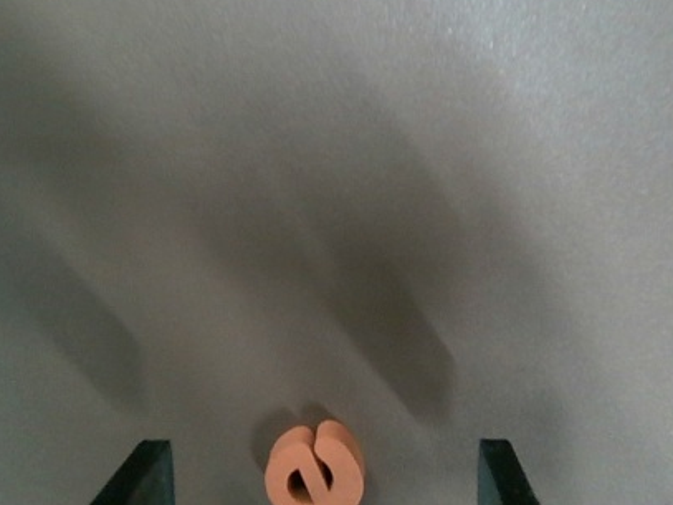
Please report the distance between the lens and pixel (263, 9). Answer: ~14.2 centimeters
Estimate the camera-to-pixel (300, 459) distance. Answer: ~16.6 centimeters
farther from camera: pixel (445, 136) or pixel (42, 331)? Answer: pixel (42, 331)
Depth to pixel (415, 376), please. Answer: ~16.3 centimeters
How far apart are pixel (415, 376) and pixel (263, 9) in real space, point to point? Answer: ~9.6 centimeters
